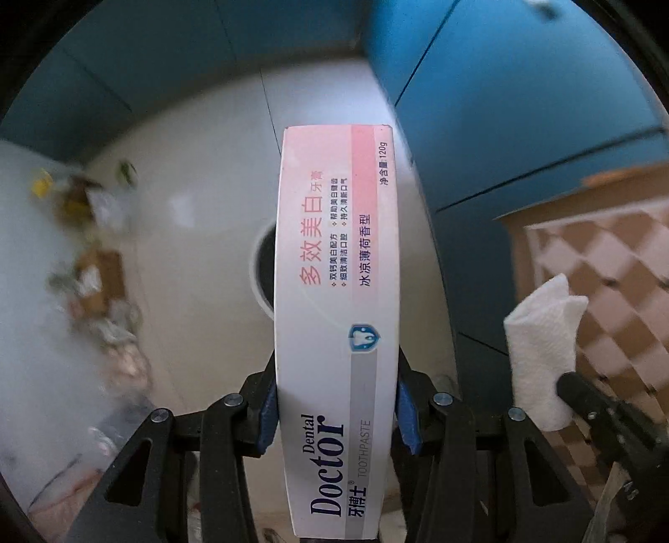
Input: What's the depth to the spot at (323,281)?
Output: 3.5 inches
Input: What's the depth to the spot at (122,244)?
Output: 25.4 inches
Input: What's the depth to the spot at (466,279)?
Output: 19.6 inches
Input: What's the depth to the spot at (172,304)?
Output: 26.6 inches
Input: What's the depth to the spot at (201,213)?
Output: 26.3 inches
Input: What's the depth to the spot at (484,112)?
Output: 10.8 inches
